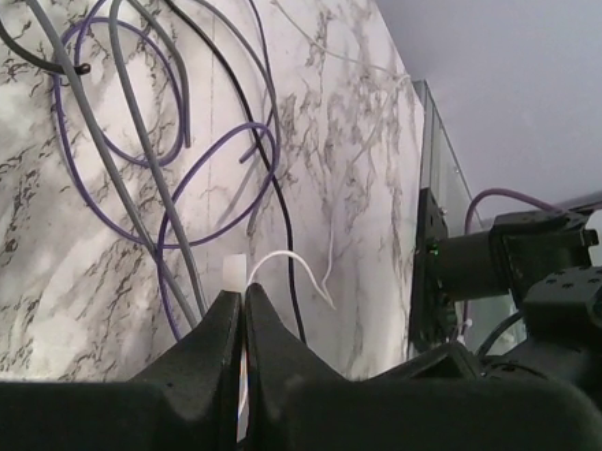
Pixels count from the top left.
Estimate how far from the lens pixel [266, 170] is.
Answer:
approx. 30.4 cm
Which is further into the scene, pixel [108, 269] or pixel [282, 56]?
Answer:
pixel [282, 56]
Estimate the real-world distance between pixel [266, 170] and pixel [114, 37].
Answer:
approx. 11.5 cm
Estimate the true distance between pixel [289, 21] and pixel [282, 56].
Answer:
approx. 4.2 cm
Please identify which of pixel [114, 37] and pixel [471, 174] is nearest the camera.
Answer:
pixel [114, 37]
